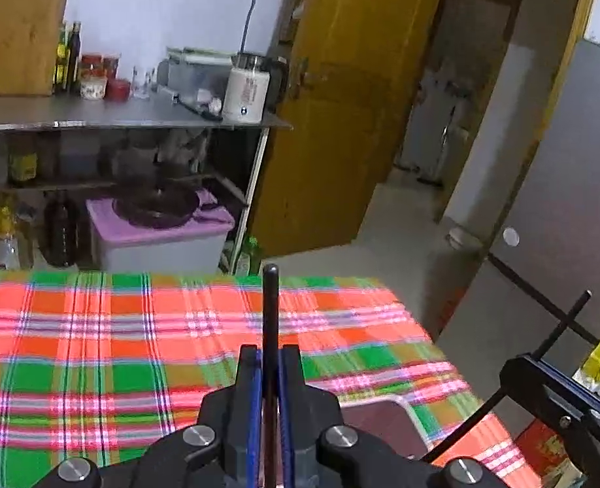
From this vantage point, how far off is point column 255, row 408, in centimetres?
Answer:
8.8
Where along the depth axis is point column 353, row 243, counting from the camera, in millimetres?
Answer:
2400
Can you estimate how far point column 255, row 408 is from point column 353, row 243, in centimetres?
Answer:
233.6
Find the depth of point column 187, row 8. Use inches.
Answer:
54.2
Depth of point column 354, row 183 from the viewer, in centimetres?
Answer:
210.7
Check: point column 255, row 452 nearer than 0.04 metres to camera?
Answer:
no
